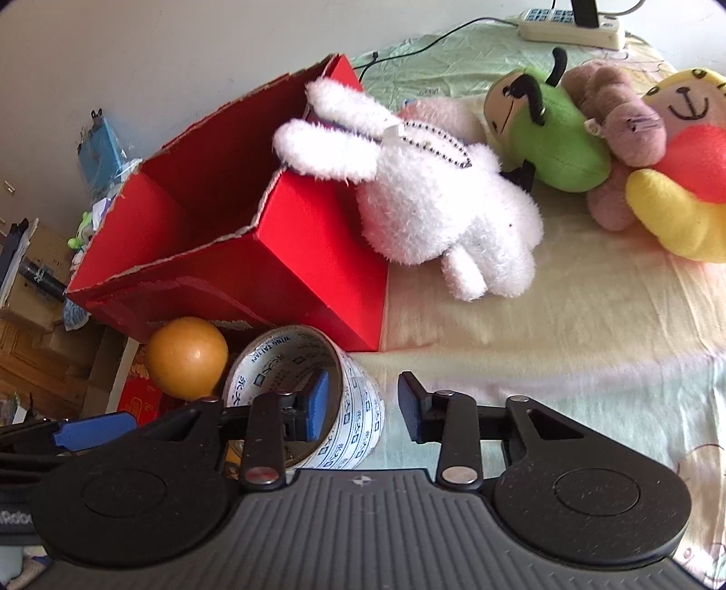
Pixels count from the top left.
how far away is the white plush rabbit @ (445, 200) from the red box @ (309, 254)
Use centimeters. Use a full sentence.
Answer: As the crow flies, the red box @ (309, 254) to the white plush rabbit @ (445, 200) is 7.2 centimeters.
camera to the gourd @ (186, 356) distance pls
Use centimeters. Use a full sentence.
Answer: In this image, the depth of the gourd @ (186, 356) is roughly 18.6 centimeters.
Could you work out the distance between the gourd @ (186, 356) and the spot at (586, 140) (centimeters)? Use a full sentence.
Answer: The spot at (586, 140) lies at a distance from the gourd @ (186, 356) of about 28.5 centimeters.
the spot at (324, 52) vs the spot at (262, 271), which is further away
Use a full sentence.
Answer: Seen from the camera, of the spot at (324, 52) and the spot at (262, 271) the further one is the spot at (324, 52).
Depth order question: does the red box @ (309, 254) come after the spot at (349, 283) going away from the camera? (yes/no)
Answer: No
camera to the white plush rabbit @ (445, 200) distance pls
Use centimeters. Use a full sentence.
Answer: The white plush rabbit @ (445, 200) lies at roughly 15.8 centimeters from the camera.
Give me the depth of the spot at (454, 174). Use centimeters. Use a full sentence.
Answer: The range from the camera to the spot at (454, 174) is 15.6 centimeters.
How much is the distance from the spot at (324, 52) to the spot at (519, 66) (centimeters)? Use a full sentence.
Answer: Measured point to point, the spot at (324, 52) and the spot at (519, 66) are 42.4 centimeters apart.
